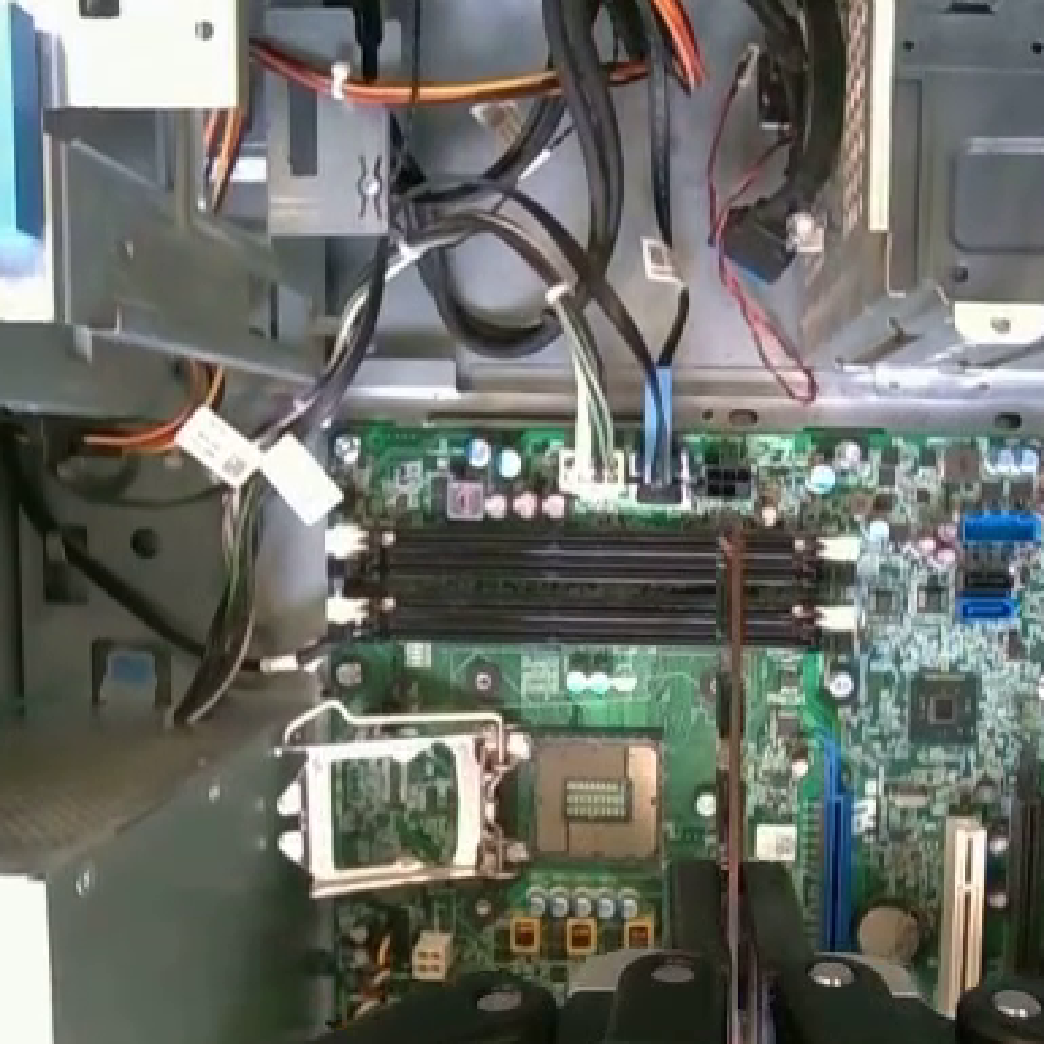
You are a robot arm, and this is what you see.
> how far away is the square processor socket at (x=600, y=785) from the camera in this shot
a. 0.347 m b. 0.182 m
a. 0.347 m
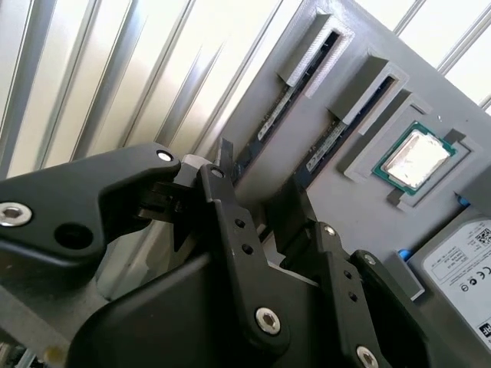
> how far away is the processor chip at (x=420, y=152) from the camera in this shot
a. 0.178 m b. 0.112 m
a. 0.178 m
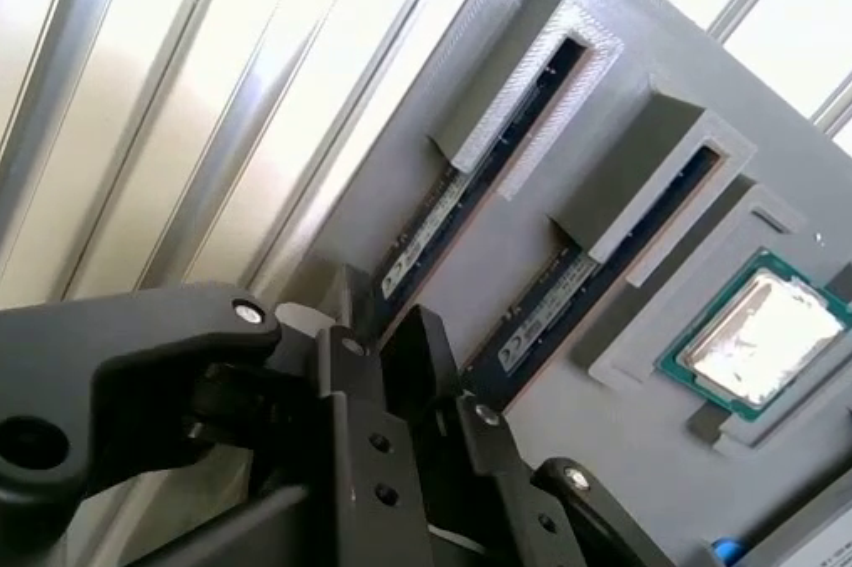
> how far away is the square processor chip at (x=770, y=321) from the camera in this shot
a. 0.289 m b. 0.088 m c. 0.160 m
c. 0.160 m
